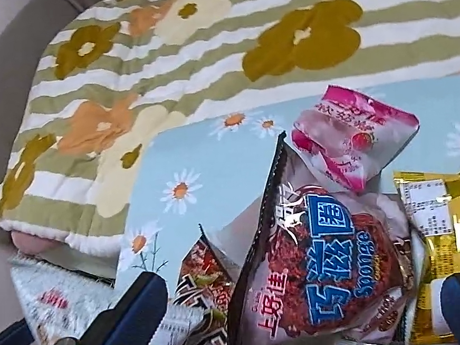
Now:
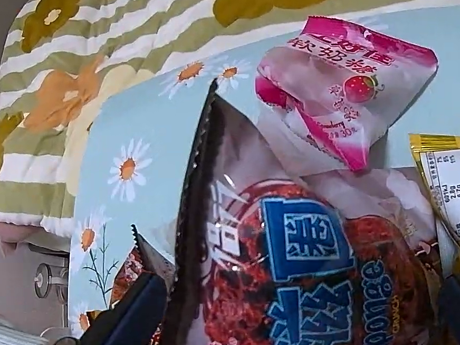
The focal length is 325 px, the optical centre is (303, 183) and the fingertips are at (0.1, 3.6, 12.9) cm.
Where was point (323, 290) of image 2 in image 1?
[336, 243]
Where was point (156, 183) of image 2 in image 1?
[206, 202]
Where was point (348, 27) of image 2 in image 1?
[357, 95]
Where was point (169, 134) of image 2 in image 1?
[218, 166]
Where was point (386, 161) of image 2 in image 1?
[378, 189]
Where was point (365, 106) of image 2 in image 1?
[365, 153]
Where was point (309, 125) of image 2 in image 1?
[328, 164]
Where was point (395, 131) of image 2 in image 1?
[385, 171]
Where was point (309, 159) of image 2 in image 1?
[327, 184]
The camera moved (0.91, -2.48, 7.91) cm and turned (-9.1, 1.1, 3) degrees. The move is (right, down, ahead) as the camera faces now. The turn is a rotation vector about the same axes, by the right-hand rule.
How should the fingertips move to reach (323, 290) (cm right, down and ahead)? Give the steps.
Same point in image 1: (336, 243)
Lens distortion: small
Corrected for the turn = (336, 243) rotated by (9.1, -1.1, -3) degrees = (331, 189)
Shift in y = 189 - 290 = -101 px
Pixels from centre = 189 - 183 = 6 px
Depth = (focal length * move down - pixels from centre * move ahead) / shift = (325 * (-2.48) - 6 * 7.91) / (-101) = (-806 - 47.46) / (-101) = -853.46 / (-101) = 8.5 cm
Right of the camera = (x - centre x) * depth / focal length = (323 - 303) * 8.5 / 325 = 0.5 cm
Down from the camera = (y - centre y) * depth / focal length = (290 - 183) * 8.5 / 325 = 2.8 cm
From the fingertips = (right, down, depth) - fingertips = (0.5, 2.8, 8.5) - (0.1, 3.6, 12.9) = (0.4, -0.8, -4.4) cm
Between the fingers? no
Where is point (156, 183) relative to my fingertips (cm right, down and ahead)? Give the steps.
Same point in image 1: (206, 202)
Lens distortion: too large to triangulate
Estimated depth ≈ 22.6 cm
Right of the camera ≈ -11.0 cm
Down from the camera ≈ 0.0 cm
From the fingertips = (right, down, depth) - fingertips = (-11.0, 0.0, 22.6) - (0.1, 3.6, 12.9) = (-11.1, -3.6, 9.7) cm
Between the fingers? no
